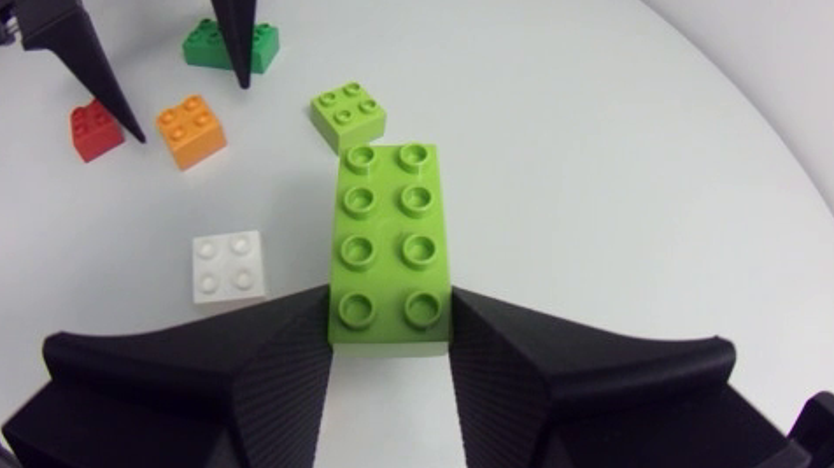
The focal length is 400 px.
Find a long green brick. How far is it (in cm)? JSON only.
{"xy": [389, 274], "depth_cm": 10.4}
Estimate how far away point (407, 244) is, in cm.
10.5
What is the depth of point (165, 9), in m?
0.293
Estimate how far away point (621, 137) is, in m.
0.265
